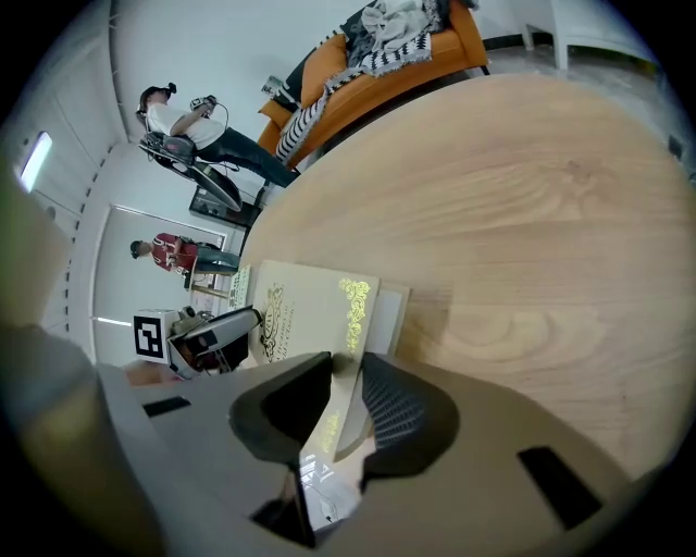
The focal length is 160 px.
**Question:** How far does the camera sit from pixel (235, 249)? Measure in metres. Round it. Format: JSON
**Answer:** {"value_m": 2.46}

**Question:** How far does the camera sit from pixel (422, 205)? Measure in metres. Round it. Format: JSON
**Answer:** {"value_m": 0.13}

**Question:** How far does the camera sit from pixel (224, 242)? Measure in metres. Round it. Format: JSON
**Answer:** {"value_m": 2.34}

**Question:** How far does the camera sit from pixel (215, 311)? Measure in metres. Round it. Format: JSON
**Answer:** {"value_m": 2.23}

